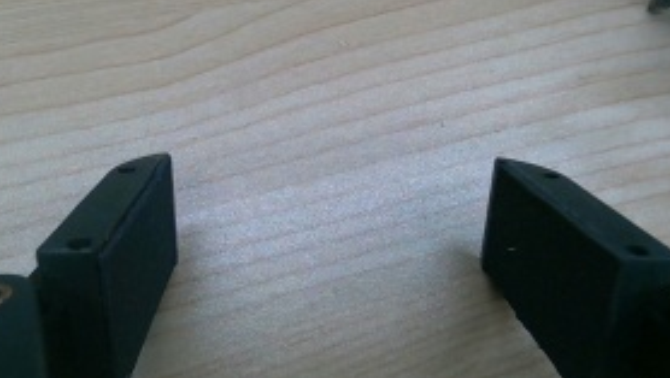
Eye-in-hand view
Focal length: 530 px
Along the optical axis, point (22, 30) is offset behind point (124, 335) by 61 mm.
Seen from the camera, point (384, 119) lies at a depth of 128 mm.
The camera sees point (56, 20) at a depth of 131 mm.
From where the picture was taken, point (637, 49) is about 147 mm away.
